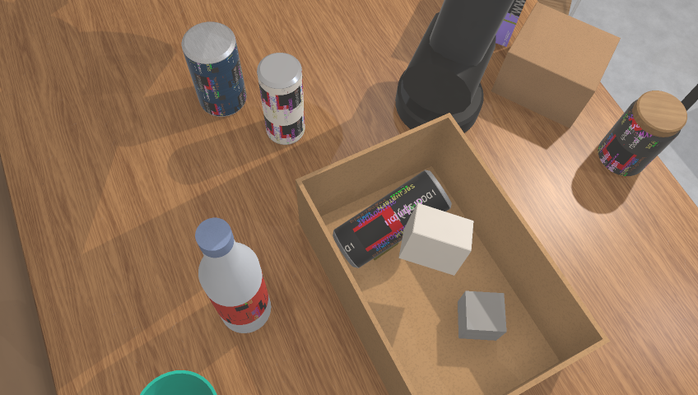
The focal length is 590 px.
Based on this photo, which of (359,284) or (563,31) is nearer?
(359,284)

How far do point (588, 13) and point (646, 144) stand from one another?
147.9 cm

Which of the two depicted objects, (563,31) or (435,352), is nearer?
(435,352)

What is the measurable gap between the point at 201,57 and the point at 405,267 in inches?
14.07

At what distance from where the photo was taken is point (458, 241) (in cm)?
59.9

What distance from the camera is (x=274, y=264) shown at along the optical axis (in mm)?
725

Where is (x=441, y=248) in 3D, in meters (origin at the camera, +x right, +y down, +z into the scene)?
(0.095, 0.052, 0.602)

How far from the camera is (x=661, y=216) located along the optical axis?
77.6cm

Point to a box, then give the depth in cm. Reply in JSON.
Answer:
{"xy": [555, 64], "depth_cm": 76.9}

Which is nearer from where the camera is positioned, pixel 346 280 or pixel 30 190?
pixel 346 280

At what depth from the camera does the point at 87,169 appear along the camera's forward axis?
77.2 centimetres

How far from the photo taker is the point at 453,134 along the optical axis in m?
0.692

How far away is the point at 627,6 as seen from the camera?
2.034 metres

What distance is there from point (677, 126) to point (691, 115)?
4.394ft

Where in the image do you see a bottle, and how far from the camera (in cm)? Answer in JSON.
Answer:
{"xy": [232, 277], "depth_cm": 54.2}

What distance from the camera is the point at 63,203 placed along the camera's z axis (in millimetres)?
750

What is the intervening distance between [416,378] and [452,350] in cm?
5.4

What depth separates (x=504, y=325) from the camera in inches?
25.79

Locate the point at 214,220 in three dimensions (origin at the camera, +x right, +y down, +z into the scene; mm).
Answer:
(-114, 19, 498)
